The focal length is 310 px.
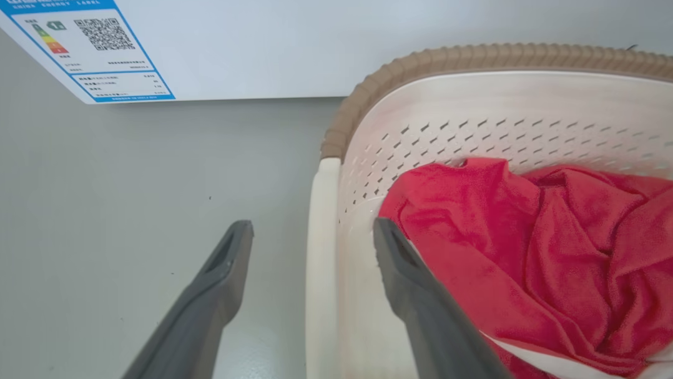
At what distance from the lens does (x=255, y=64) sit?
9.59 inches

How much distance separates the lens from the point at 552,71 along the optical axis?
194 millimetres

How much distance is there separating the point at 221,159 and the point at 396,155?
170 millimetres

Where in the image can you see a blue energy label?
[78,42]

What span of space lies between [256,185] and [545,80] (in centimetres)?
23.7

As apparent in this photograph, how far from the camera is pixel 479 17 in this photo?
0.226m

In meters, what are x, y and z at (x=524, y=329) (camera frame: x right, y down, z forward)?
(0.126, 0.095, 0.206)

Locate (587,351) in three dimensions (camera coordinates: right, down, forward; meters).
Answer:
(0.158, 0.102, 0.191)

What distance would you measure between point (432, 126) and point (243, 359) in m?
0.237

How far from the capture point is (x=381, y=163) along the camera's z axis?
0.245m

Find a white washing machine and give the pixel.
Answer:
(294, 29)

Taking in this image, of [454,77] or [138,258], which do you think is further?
[138,258]

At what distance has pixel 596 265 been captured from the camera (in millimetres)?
213

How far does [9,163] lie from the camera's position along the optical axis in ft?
0.946

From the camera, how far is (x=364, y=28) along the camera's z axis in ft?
0.735

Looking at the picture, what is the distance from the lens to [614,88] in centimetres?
19.8

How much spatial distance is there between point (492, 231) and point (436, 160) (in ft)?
0.237

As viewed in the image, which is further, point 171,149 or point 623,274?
point 171,149
